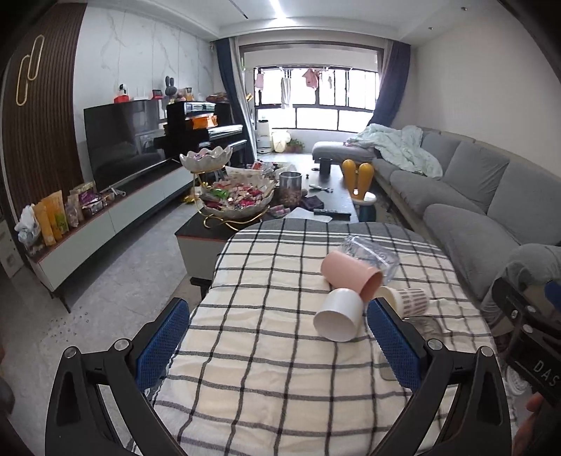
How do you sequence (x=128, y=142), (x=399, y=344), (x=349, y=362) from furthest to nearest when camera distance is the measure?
(x=128, y=142)
(x=349, y=362)
(x=399, y=344)

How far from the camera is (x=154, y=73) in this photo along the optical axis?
1.545 m

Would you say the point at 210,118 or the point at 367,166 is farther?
the point at 210,118

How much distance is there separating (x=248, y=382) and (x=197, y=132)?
2451 millimetres

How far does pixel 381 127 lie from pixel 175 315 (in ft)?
10.253

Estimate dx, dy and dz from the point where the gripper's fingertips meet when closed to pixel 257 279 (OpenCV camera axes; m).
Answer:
(-0.040, 0.047, 0.295)

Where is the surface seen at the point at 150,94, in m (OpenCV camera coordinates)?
(-1.353, -1.524, 1.614)

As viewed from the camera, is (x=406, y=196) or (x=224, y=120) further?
(x=224, y=120)

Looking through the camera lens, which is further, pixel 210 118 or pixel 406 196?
pixel 210 118

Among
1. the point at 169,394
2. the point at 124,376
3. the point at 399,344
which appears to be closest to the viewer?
the point at 124,376

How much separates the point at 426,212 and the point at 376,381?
1.158m

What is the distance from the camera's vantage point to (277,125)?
4.296m

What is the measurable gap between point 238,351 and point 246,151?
3.330 meters

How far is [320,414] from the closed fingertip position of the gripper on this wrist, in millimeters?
207

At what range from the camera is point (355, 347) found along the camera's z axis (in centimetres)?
28.5

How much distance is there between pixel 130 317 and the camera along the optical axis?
0.867 metres

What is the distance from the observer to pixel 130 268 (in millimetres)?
1197

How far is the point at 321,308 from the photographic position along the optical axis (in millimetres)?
296

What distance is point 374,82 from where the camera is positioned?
3297mm

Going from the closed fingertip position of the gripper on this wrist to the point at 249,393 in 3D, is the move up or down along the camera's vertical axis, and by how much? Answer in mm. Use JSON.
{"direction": "down", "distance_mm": 170}

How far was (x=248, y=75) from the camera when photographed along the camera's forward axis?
130.65 inches

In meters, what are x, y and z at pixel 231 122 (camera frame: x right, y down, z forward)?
(-0.759, -1.918, 3.145)

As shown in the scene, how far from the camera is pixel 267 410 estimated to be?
0.208m

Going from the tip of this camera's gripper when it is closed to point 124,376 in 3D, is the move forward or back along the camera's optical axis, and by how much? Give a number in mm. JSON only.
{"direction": "back", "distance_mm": 86}

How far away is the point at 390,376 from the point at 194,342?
30.2cm

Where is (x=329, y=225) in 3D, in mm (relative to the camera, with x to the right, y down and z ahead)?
(147, -37, 606)

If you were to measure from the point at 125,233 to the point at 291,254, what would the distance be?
1.460m
